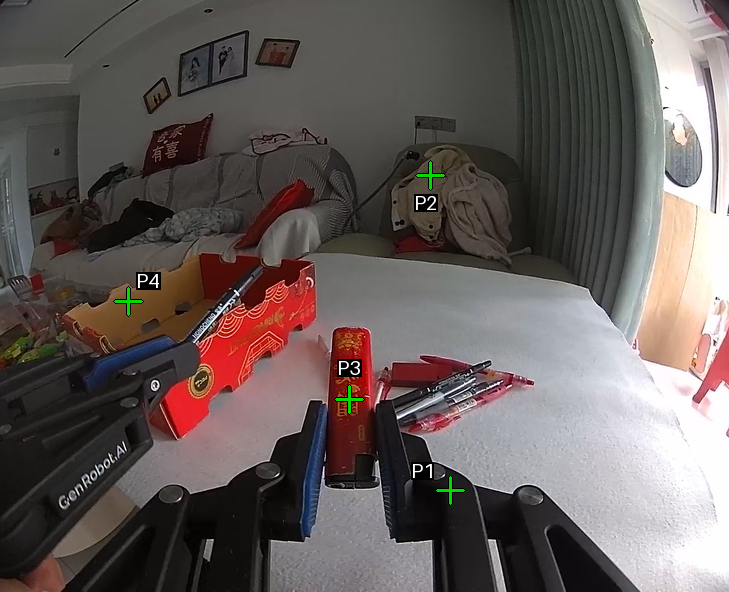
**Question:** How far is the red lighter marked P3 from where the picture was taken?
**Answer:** about 120mm

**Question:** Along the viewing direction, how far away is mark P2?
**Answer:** about 1432mm

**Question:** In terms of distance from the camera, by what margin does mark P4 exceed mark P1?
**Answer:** about 321mm

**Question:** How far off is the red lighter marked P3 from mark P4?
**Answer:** about 438mm

